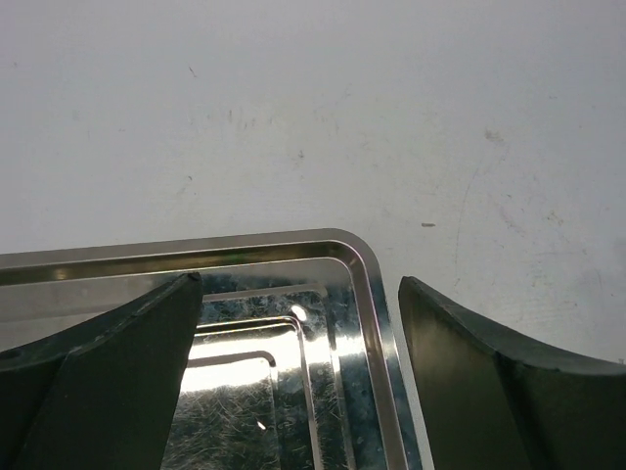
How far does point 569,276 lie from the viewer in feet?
1.070

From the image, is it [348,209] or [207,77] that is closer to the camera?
[348,209]

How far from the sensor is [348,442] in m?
0.252

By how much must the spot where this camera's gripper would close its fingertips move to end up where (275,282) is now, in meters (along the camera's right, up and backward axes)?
(-0.022, -0.015, -0.138)

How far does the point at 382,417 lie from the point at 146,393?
0.200 m

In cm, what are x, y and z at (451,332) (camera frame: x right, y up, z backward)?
(3.4, -2.2, -9.2)

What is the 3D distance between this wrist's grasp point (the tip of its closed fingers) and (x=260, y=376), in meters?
0.137

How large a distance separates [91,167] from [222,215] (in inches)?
4.38

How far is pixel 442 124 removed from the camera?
373mm

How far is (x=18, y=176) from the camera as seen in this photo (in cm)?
29.0

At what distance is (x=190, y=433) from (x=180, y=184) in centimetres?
18.1

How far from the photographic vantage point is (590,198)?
1.193 feet

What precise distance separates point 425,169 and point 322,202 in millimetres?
104

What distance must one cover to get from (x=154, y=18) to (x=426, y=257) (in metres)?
0.344

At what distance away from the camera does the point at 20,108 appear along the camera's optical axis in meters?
0.313

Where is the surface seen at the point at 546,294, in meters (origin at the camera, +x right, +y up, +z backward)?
(0.195, -0.045, -0.316)

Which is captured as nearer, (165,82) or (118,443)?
(118,443)

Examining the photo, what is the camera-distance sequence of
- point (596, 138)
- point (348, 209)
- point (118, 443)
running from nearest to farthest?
point (118, 443) < point (348, 209) < point (596, 138)

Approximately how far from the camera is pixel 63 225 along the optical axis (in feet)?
0.922

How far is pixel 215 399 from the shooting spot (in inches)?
9.87

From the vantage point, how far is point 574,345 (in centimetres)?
30.2

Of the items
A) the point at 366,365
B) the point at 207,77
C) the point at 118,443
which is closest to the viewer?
the point at 118,443

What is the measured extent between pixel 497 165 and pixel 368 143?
12.6 cm

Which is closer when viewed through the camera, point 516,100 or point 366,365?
point 366,365

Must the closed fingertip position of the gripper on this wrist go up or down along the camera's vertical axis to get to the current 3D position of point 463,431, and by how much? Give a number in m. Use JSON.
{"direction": "down", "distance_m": 0.026}

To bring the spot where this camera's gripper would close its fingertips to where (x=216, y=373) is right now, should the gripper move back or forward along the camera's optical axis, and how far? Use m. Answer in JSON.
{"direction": "forward", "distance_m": 0.107}

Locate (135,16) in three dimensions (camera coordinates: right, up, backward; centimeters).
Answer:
(-17.1, 21.7, -37.0)
